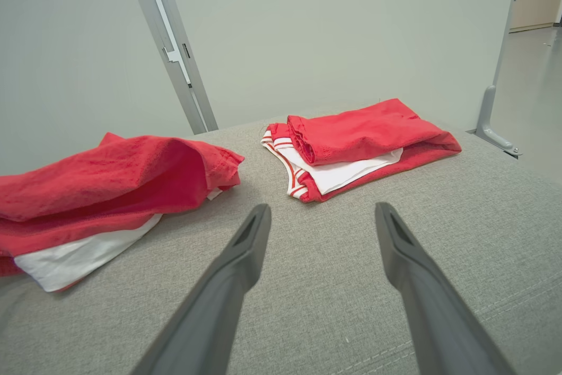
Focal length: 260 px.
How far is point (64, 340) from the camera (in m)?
0.193
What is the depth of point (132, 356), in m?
0.185
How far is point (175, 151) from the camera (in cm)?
22.2
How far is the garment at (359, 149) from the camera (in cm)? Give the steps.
True size ≈ 20.6 cm
Edge pixels: (284, 165), (447, 132)
Size in pixels = sqrt((447 - 284)^2 + (165 - 132)^2) = 166 px
Depth = focal length * true size / size in pixels = 260 * 20.6 / 166 = 32.3 cm
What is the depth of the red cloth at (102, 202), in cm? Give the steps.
True size ≈ 7.2 cm
Edge pixels: (85, 152), (112, 230)
Size in pixels = sqrt((112 - 85)^2 + (230 - 152)^2) = 83 px
Depth = focal length * true size / size in pixels = 260 * 7.2 / 83 = 22.6 cm
